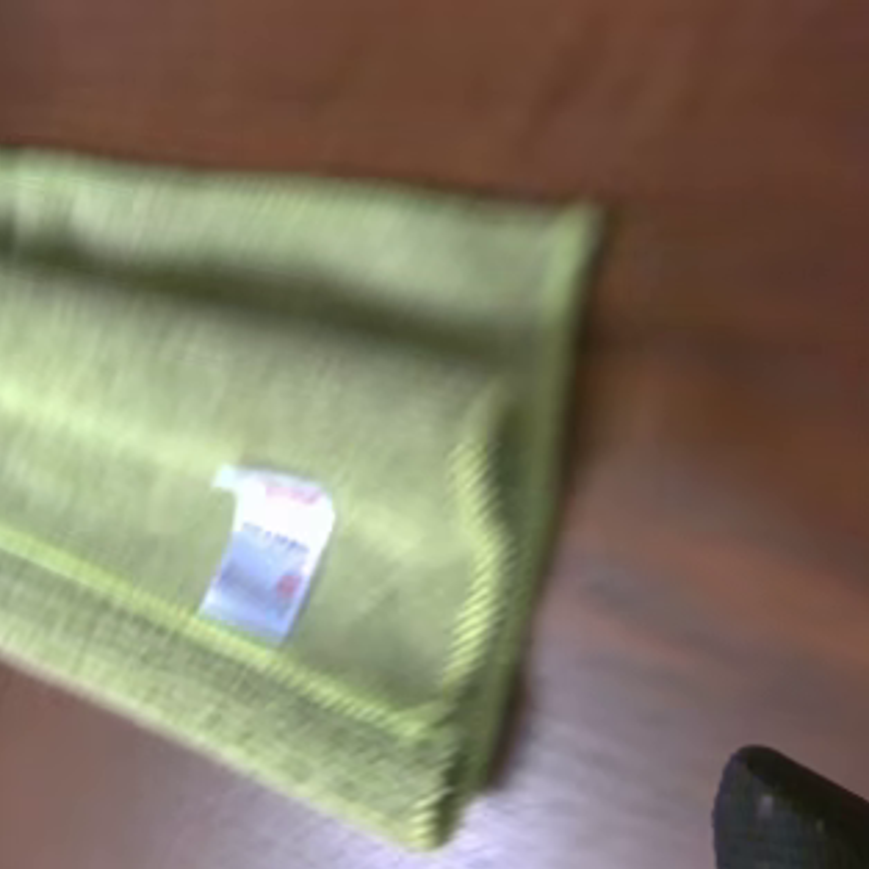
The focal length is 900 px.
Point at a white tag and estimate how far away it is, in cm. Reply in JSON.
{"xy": [283, 527], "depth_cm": 19.3}
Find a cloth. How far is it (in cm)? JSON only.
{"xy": [78, 330], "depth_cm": 21.4}
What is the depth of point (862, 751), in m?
0.139
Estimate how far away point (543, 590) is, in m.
0.165
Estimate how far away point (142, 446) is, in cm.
21.1
